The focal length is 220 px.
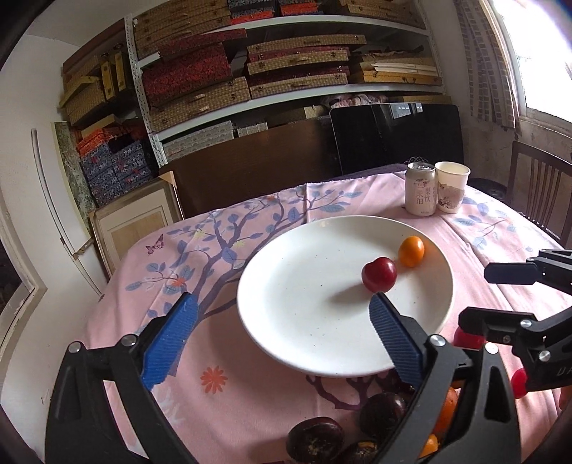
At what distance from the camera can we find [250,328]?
19.9cm

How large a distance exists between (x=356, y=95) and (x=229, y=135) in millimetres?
769

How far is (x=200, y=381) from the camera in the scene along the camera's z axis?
0.186 meters

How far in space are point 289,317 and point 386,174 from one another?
1.597ft

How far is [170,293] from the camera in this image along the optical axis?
1.062ft

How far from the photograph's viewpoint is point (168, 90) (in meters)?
0.770

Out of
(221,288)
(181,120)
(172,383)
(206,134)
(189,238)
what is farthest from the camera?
(206,134)

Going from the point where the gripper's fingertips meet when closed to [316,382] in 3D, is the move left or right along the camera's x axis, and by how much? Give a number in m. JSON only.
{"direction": "right", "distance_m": 0.031}

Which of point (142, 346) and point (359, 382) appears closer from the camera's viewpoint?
point (142, 346)

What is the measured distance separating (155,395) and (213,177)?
1.054m

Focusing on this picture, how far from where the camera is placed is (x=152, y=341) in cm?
6.7

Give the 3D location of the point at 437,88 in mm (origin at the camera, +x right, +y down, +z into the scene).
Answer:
(1055, -1005, 969)

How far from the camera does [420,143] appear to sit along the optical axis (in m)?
1.029

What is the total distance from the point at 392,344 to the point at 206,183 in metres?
1.145

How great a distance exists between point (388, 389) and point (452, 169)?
0.396 meters

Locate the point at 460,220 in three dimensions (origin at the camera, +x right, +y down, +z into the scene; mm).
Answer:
(325, -28, 304)

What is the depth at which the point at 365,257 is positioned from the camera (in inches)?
11.63

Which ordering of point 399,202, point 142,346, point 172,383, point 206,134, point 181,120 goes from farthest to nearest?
point 206,134 > point 181,120 > point 399,202 > point 172,383 > point 142,346

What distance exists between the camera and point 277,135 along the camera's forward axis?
103.8 cm

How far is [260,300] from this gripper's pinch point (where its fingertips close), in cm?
13.5

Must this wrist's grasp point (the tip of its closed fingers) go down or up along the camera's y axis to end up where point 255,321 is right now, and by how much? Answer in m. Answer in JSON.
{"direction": "down", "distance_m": 0.055}

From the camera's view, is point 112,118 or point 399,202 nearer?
point 399,202

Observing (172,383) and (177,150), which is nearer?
(172,383)

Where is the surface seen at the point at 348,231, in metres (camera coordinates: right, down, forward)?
(0.102, -0.005, 0.337)

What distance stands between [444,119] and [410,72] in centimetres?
35.8

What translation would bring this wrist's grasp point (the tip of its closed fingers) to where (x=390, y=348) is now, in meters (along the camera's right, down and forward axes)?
(0.049, 0.017, -0.049)

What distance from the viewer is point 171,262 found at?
410mm
